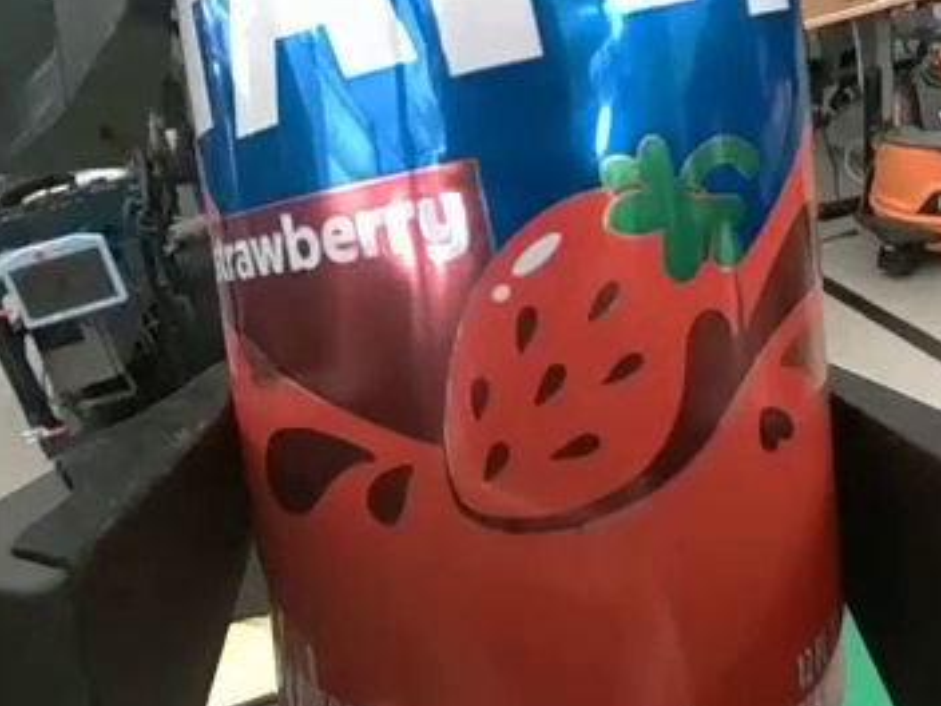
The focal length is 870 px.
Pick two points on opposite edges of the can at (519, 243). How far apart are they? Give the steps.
Real size ≈ 5.9 cm
Edge pixels: (214, 263), (811, 225)
Apparent size = √((811 - 214)² + (263 - 225)²) = 598 px
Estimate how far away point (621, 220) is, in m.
0.074
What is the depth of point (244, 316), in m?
0.086
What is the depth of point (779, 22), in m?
0.080
